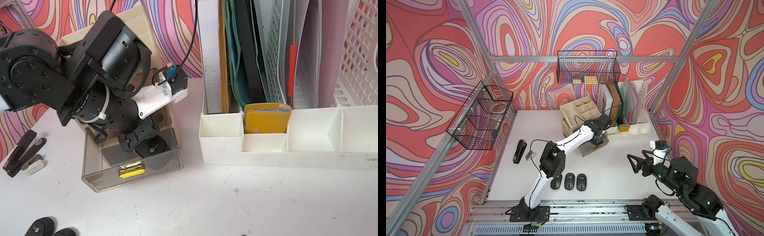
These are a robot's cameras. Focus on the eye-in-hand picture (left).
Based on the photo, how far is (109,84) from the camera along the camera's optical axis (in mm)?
243

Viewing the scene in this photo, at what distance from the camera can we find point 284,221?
381 mm

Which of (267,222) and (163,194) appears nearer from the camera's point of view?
(267,222)

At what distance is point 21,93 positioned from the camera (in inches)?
7.31

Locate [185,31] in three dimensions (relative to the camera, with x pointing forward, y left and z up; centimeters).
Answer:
(67.3, 2.0, 26.0)

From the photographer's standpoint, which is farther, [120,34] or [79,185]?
[79,185]

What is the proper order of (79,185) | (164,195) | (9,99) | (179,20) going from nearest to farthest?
1. (9,99)
2. (164,195)
3. (79,185)
4. (179,20)

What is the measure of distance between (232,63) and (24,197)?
634 mm

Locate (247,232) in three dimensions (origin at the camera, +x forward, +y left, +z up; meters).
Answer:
(0.371, -0.103, -0.198)

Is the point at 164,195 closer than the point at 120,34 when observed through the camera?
No

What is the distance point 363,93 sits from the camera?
0.512 metres

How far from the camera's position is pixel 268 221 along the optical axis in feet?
1.257

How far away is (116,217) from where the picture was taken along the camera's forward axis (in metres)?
0.408

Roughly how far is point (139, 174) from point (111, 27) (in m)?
0.239

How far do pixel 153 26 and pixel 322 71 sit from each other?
19.55 inches

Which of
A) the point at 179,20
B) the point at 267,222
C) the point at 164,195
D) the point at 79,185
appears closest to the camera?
the point at 267,222

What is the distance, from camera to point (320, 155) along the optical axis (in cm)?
42.5

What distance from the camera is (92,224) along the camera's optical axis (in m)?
0.401

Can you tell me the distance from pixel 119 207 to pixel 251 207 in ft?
0.931

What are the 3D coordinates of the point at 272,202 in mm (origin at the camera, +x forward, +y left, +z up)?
(407, -157, -154)

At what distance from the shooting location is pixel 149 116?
1.075 ft

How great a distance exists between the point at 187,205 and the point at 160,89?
9.47 inches
